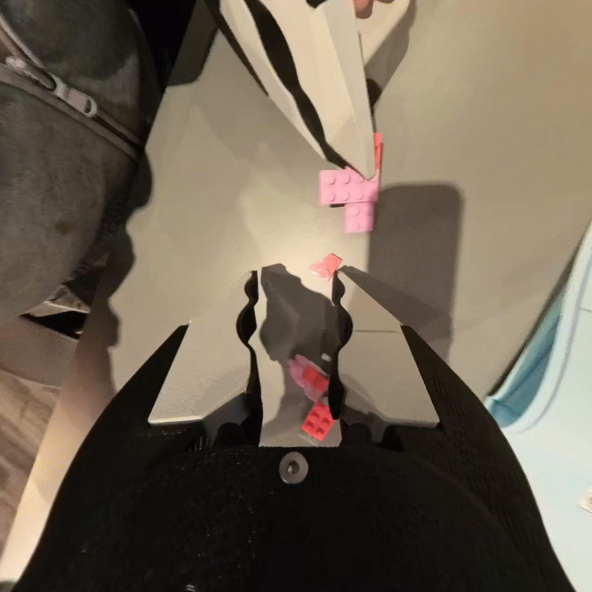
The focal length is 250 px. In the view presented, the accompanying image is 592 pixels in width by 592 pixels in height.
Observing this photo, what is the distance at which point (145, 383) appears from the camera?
72mm

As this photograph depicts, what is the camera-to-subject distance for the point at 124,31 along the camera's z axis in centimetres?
15.8

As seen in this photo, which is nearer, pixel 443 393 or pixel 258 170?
pixel 443 393

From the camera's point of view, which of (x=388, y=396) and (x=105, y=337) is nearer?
(x=388, y=396)

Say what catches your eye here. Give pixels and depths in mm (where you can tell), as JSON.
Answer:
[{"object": "small red plate", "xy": [325, 265], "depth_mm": 155}, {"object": "pale tabletop", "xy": [205, 198], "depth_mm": 165}, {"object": "light blue instruction sheet", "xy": [544, 352]}]

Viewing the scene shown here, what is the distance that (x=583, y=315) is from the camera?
0.117m

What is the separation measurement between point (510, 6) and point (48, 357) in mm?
531

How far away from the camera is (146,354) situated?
193mm

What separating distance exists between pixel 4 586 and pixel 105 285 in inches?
14.29

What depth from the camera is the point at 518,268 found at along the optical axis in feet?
0.439

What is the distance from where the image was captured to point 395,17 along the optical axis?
100 millimetres

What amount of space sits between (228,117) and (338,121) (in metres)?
0.086

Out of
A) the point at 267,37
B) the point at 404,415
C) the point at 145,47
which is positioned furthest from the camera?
the point at 145,47

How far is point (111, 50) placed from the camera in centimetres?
15.1

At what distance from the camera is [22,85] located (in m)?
0.119

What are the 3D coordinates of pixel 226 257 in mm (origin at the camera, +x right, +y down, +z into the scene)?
(-47, -26, 169)

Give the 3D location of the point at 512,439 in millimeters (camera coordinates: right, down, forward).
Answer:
(125, 83, 144)

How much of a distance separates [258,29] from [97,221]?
0.152 m
